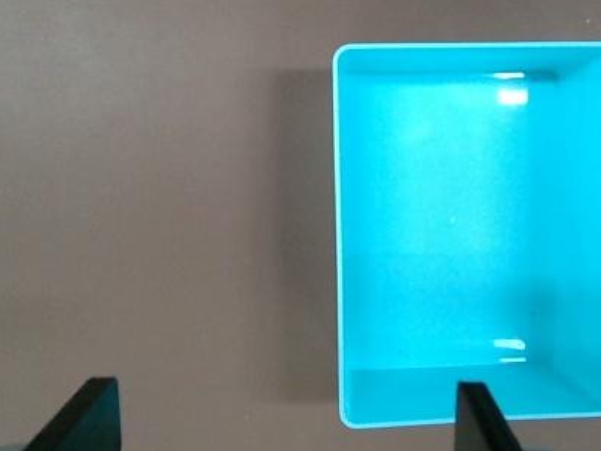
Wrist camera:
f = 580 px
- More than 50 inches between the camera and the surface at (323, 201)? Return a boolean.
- False
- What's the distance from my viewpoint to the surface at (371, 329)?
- 23.1 inches
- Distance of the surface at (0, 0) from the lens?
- 21.4 inches
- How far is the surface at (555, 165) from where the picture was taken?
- 21.8 inches
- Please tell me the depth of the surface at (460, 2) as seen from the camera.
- 21.3 inches
